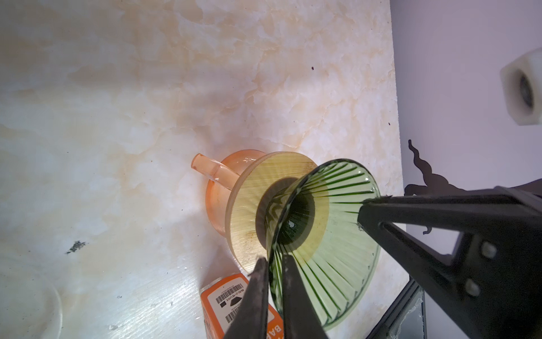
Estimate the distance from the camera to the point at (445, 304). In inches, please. Depth: 4.2 inches.
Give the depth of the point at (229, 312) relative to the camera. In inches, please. I'd say 7.4 inches.
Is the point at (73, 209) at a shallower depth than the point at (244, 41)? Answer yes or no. yes
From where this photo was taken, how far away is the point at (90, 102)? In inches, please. I'd estimate 6.4 inches.
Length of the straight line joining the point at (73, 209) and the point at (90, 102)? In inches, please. Roughly 3.4 inches in a straight line.
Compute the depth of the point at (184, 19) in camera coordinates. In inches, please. 7.8 inches from the camera.
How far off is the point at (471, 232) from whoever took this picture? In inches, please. Looks like 3.9 inches.
